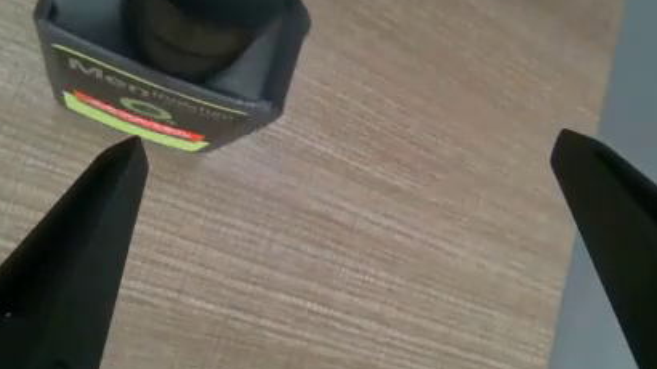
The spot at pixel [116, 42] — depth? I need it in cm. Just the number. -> 12.5
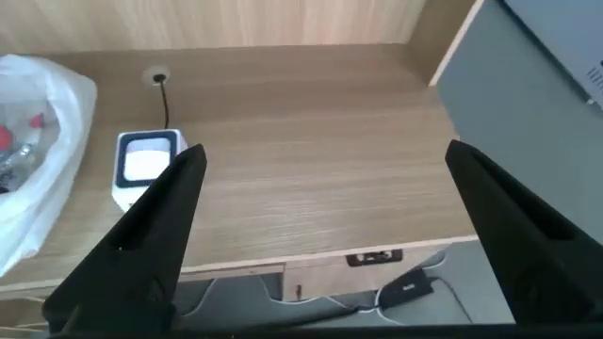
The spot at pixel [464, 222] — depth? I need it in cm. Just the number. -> 52.0
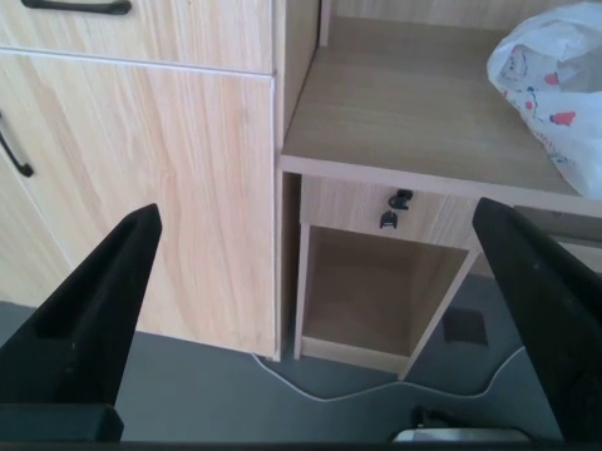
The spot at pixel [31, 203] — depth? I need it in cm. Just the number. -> 67.8
